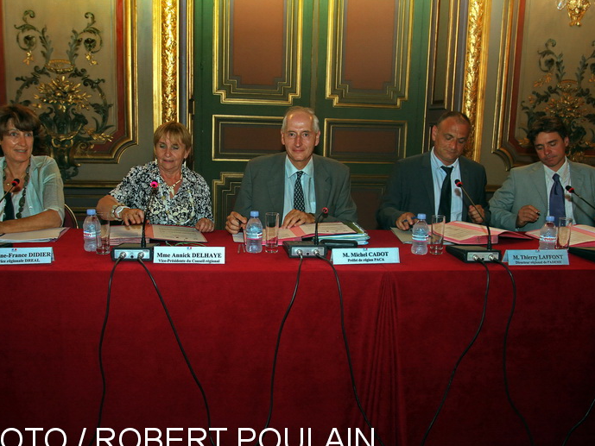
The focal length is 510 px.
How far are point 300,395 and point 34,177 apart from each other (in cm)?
174

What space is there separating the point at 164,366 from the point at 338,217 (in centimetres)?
133

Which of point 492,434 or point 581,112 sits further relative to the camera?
point 581,112

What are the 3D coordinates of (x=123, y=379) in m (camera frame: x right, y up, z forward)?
(-0.54, -0.49, 1.61)

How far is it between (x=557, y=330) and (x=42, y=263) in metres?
1.72

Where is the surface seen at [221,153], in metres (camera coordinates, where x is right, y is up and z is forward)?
(-0.62, 0.57, 4.20)

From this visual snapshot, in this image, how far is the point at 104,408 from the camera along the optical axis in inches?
63.1

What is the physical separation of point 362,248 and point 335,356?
0.37 m

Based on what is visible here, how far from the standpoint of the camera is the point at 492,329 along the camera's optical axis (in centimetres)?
173

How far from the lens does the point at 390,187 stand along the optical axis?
3019mm

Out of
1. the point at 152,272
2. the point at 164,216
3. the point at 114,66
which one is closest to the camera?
the point at 152,272

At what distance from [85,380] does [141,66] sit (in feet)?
9.48

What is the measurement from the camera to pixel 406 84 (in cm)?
437

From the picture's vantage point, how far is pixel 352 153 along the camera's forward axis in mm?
4399

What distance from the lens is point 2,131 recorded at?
95.4 inches

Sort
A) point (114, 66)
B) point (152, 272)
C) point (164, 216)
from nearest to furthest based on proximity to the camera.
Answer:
point (152, 272) → point (164, 216) → point (114, 66)

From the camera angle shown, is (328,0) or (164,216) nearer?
(164,216)

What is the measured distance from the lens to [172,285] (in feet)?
5.26

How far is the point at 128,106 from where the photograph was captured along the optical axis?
3929 mm

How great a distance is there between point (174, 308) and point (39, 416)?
1.74ft

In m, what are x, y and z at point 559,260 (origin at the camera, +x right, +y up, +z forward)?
(0.91, -0.13, 1.80)

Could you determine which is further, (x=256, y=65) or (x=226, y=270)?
(x=256, y=65)

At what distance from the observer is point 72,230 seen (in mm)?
2254
